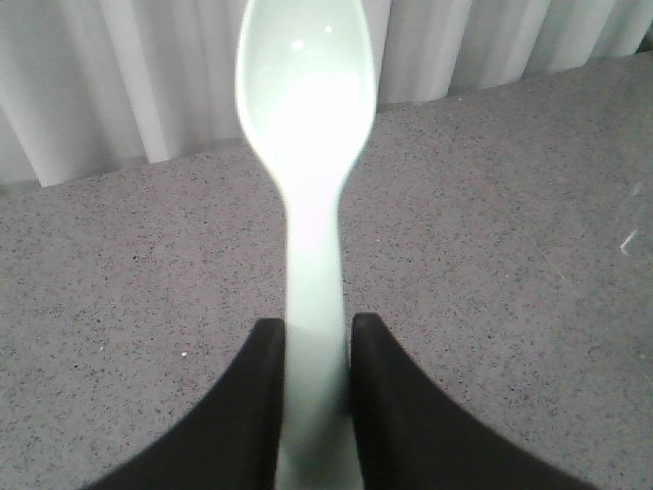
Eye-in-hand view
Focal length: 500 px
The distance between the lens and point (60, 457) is 16 in.
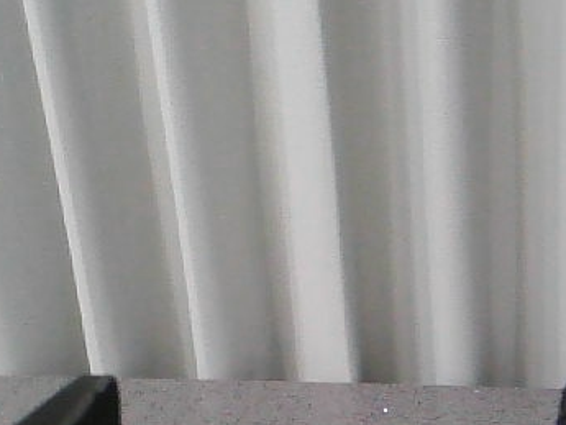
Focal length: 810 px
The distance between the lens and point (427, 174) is 30 in.
